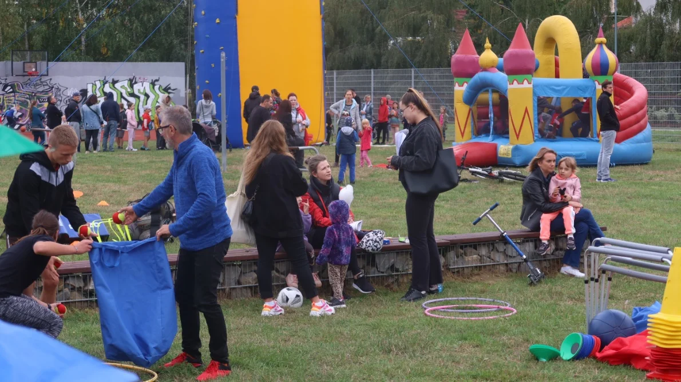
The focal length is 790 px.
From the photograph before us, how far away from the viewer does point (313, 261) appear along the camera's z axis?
7418 mm

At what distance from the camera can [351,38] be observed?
42719 millimetres

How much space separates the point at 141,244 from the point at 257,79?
17.3 meters

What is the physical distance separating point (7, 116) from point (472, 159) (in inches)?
636

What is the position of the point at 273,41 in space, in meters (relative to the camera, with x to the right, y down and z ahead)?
(-1.84, -4.12, 21.84)

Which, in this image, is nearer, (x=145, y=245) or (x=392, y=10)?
(x=145, y=245)

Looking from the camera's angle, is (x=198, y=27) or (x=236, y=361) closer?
(x=236, y=361)

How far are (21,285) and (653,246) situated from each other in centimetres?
403

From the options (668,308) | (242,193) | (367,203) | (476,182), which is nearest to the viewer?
(668,308)

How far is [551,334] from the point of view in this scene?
6047mm

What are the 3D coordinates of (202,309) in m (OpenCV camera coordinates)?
(-0.89, 0.76, 5.11)

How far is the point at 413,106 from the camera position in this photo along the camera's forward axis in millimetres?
7070

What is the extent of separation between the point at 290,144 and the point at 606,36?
80.9 feet

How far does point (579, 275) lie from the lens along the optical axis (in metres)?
8.09

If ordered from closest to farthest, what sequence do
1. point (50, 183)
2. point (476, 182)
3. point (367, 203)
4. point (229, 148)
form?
1. point (50, 183)
2. point (367, 203)
3. point (476, 182)
4. point (229, 148)

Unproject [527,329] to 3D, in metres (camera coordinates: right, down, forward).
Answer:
(1.45, 1.08, 6.18)

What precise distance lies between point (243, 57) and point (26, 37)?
24299 millimetres

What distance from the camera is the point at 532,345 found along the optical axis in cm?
551

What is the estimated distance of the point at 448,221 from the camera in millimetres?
10984

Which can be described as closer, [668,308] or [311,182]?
[668,308]

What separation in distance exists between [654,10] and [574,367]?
3111cm

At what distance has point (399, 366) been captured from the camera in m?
5.35

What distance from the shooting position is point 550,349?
17.7 ft
